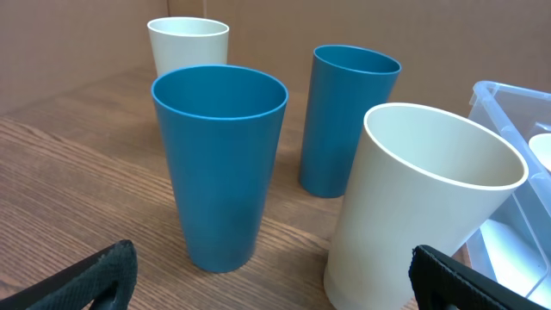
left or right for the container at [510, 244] right
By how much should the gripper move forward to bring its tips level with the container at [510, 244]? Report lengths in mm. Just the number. 174
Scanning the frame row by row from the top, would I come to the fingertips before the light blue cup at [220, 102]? no
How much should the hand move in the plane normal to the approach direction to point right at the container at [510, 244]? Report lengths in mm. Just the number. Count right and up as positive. [272, -161]
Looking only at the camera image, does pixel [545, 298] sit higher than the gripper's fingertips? no
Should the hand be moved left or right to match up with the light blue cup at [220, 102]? left
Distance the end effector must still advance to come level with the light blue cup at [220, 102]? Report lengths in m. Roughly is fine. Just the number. 0.16
